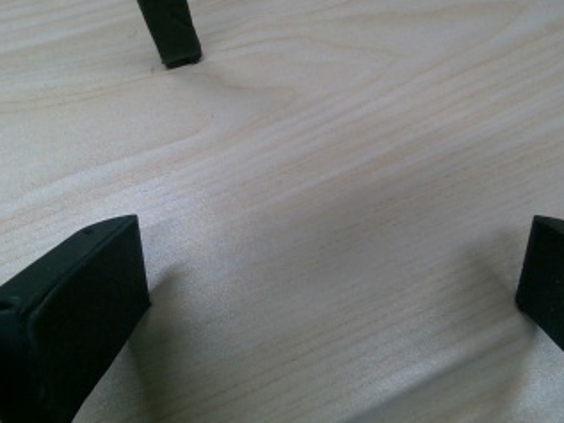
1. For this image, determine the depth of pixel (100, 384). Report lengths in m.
0.092
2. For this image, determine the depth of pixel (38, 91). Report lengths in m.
0.135
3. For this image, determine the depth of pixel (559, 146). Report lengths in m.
0.121
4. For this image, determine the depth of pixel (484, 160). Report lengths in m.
0.119
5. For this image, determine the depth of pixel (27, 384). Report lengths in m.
0.062
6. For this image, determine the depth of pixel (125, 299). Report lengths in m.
0.084
